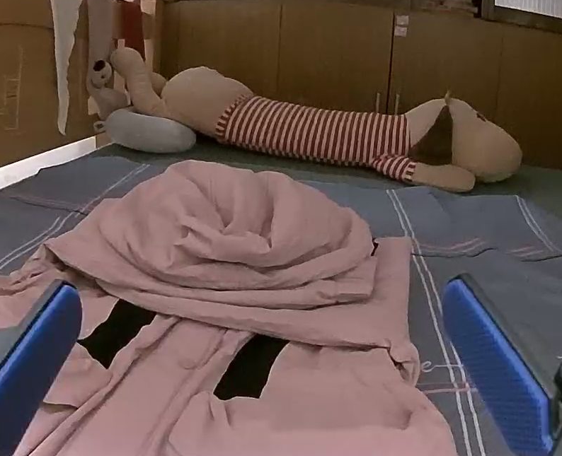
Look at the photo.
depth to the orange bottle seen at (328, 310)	not in frame
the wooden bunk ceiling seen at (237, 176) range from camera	can't see any wooden bunk ceiling
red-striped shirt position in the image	(326, 129)
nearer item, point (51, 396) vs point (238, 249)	point (51, 396)
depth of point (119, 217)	54.6 cm
